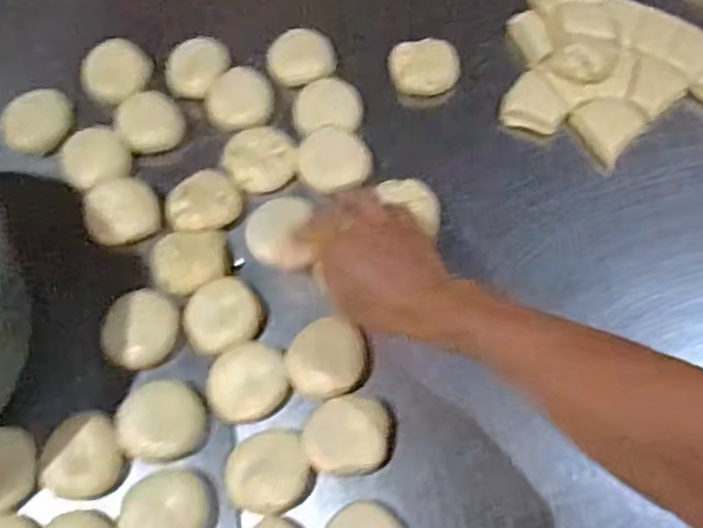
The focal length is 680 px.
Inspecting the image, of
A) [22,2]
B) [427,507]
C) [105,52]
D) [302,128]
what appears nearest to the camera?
[427,507]

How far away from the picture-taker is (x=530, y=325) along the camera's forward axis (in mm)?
393

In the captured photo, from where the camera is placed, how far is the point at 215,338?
573mm

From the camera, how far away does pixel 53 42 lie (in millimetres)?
895

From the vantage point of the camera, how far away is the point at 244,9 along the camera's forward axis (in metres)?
0.98

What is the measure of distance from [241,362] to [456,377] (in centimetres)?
17.4

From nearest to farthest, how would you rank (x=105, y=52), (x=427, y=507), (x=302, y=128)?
(x=427, y=507)
(x=302, y=128)
(x=105, y=52)

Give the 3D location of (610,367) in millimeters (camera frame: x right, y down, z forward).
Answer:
(143, 57, 361)

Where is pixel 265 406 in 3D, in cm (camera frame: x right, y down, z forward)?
(-6.7, 11.5, 54.4)

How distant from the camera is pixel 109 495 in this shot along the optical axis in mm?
538

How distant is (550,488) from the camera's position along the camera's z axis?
505mm

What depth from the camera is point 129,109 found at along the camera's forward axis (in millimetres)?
667

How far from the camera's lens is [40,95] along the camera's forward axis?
68.1cm

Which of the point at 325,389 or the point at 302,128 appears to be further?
the point at 302,128

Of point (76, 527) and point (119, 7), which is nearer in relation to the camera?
point (76, 527)

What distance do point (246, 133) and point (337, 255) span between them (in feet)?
0.69

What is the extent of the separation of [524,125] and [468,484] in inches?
12.91

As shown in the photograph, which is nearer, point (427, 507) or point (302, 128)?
point (427, 507)

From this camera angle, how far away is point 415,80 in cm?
64.9

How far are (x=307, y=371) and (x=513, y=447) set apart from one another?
6.82 inches

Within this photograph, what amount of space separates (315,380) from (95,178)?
287 millimetres

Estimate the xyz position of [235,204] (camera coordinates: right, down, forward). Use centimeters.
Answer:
(-10.0, -5.1, 61.4)

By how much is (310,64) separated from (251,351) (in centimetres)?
29.7
